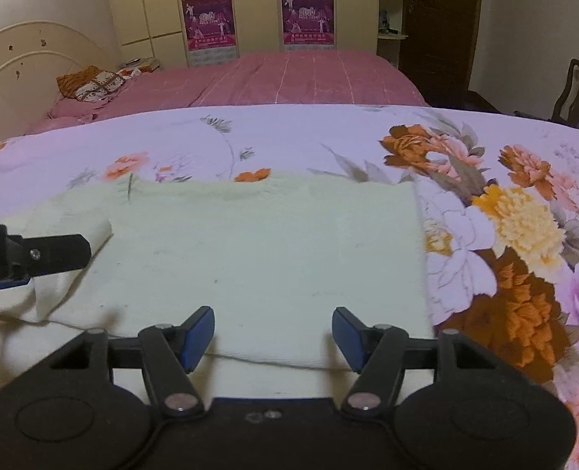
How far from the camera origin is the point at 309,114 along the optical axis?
1.292 feet

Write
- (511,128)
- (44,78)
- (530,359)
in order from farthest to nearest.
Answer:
(44,78) > (511,128) > (530,359)

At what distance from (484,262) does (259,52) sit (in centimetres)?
241.8

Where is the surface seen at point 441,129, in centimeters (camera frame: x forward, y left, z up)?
(36.4, -20.5, 14.3)

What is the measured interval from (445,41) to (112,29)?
2.949 m

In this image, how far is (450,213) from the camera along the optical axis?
253 millimetres

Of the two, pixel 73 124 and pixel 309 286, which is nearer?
pixel 309 286

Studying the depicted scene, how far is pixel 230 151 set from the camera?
333 millimetres

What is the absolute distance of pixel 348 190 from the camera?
10.63 inches

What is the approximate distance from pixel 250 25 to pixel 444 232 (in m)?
2.367

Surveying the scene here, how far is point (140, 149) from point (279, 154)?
7.20 inches

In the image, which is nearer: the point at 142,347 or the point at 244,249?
the point at 142,347

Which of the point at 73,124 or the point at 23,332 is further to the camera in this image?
the point at 73,124

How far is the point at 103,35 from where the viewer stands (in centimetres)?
166.6

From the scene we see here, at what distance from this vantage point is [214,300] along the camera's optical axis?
0.643ft

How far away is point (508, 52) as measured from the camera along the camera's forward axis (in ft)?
6.282

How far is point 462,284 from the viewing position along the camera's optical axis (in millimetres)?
202

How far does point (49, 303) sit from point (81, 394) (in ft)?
0.632

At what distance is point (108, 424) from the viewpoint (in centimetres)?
4.2

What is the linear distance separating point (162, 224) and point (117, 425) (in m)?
0.226

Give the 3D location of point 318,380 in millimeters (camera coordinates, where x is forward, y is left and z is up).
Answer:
(158, -17, -81)

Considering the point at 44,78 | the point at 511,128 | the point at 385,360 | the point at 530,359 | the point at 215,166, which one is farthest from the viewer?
the point at 44,78

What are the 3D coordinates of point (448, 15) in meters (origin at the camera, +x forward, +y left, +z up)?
(2.063, -1.514, 2.057)
